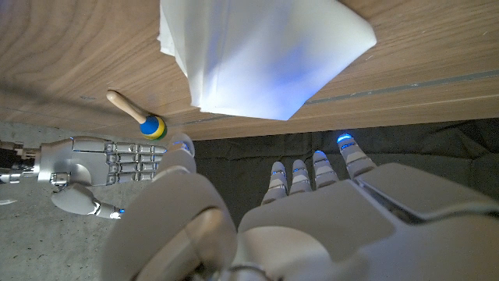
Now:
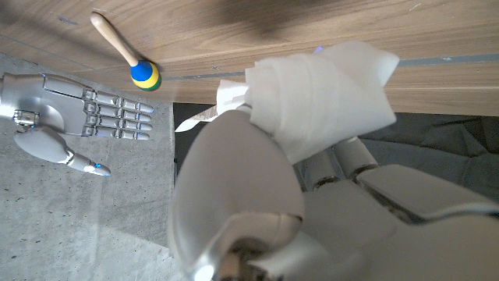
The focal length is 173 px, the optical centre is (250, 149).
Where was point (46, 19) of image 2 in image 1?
[70, 98]
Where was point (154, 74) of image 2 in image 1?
[160, 126]
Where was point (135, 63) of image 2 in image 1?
[143, 121]
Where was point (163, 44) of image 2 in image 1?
[166, 103]
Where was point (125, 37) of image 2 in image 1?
[135, 102]
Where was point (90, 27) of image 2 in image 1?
[106, 100]
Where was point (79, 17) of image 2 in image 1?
[97, 94]
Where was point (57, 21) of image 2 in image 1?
[79, 99]
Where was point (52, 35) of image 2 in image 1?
[74, 108]
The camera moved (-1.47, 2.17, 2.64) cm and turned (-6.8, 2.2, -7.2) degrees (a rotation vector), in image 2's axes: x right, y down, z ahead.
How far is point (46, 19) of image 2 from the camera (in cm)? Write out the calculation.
In image 1: (70, 98)
Lens distortion: small, but non-square pixels can throw off triangulation
Depth by eye ≈ 27.6 cm
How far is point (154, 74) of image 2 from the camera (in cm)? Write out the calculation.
In image 1: (160, 126)
Lens distortion: small, but non-square pixels can throw off triangulation
Depth by eye ≈ 37.0 cm
